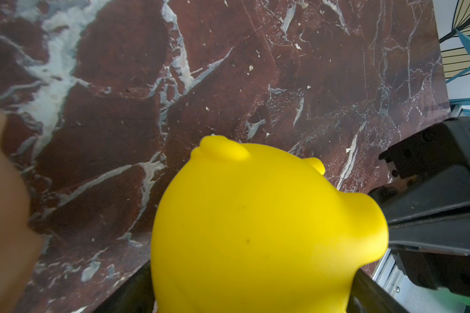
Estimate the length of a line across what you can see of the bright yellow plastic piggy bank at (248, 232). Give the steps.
Real size ≈ 9.7 cm
Opposite edges: (153, 231), (387, 234)
Apparent size = √((387 − 153)² + (234 − 231)²) = 234 px
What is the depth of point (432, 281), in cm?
12.9
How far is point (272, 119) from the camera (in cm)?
18.7
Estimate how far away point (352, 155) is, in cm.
25.6
